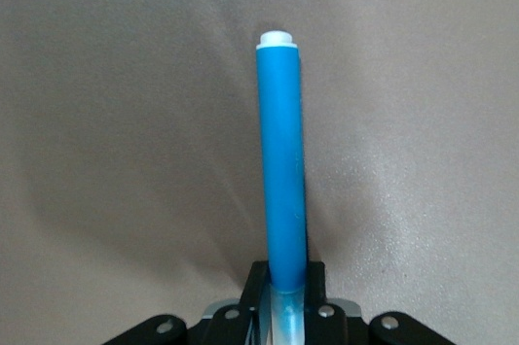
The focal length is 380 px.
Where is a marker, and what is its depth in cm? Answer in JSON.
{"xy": [277, 51], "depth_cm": 13.1}
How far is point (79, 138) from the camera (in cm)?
14.3
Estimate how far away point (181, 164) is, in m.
0.147
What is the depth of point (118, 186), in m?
0.147
